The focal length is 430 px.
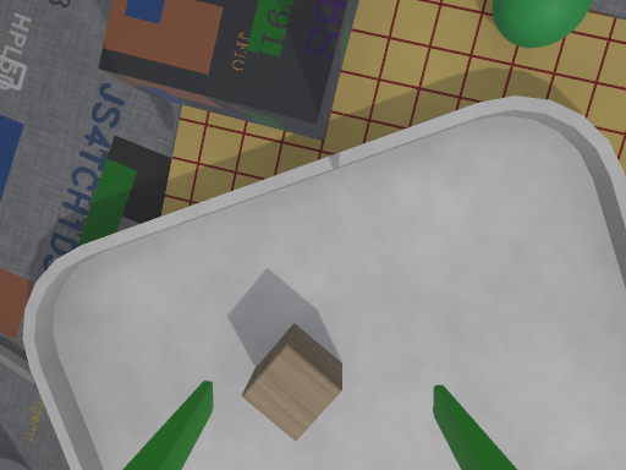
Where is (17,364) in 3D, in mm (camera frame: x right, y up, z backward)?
(-166, -72, -242)

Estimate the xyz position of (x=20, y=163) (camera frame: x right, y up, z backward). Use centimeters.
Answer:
(-16.2, 4.0, -23.8)

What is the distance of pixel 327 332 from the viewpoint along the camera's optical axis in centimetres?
22.9

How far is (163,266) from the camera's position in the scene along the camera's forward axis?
0.761ft

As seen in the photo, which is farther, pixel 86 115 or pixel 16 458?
pixel 16 458

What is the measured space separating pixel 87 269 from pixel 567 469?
27.8 centimetres

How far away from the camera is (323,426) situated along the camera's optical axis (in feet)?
0.768

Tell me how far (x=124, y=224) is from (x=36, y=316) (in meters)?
0.064

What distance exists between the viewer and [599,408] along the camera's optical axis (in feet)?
0.730

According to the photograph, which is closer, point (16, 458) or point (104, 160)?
point (104, 160)

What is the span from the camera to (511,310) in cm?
22.1

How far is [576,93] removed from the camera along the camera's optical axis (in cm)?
21.1

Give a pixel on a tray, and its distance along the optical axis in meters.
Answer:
[375,283], 0.225 meters

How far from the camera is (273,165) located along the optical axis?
0.225 metres

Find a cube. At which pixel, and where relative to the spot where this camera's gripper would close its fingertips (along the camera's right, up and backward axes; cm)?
[295,382], offset (-1.1, -1.8, -6.5)

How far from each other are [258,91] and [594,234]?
0.177 meters

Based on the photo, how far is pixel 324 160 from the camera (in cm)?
20.6

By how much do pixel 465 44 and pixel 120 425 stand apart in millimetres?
275
